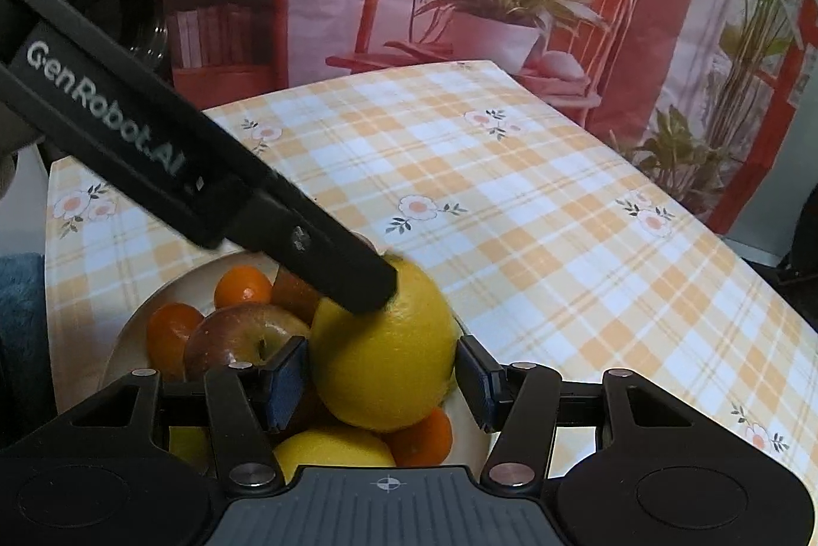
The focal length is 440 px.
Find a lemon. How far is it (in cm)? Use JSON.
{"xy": [381, 369], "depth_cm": 12.1}
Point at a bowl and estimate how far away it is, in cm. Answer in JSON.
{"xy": [191, 288], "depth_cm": 23.7}
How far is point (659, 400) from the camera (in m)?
0.072
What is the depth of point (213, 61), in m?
0.635
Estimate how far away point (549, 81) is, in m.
0.656
